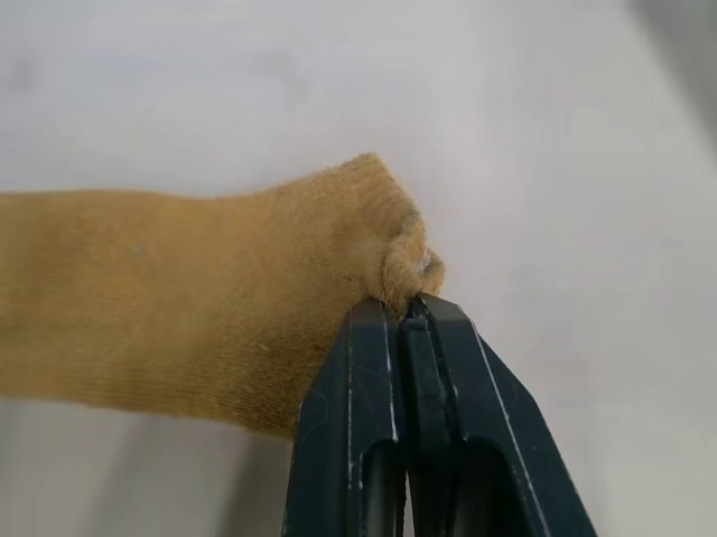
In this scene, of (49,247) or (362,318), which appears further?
(49,247)

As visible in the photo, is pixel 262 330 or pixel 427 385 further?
pixel 262 330

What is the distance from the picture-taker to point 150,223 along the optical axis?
4.93 inches

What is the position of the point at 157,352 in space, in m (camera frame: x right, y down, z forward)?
(-0.046, 0.020, 0.104)

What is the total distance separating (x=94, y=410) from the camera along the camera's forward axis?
0.104 m

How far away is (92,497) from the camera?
0.103m

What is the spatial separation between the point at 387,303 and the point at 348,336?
0.058ft

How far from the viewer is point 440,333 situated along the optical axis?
7.1 cm

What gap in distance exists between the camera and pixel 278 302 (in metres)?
0.107

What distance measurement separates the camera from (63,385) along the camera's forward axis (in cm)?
10.5

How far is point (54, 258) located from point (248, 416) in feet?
0.233

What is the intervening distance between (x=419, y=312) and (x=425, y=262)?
2.5 centimetres

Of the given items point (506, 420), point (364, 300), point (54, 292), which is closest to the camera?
point (506, 420)

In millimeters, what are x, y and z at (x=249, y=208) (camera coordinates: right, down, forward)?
(-29, -17, 126)

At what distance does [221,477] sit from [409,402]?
0.051m

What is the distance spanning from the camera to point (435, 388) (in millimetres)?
64

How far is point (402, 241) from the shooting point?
9.9cm

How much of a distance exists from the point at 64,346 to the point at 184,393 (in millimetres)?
36

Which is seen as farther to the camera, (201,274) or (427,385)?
(201,274)

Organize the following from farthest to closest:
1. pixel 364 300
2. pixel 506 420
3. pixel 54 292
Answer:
pixel 54 292
pixel 364 300
pixel 506 420

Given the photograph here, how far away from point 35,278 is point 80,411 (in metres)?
0.038

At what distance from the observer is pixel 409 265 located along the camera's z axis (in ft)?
0.302

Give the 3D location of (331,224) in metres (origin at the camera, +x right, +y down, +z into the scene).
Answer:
(-0.005, -0.011, 0.114)
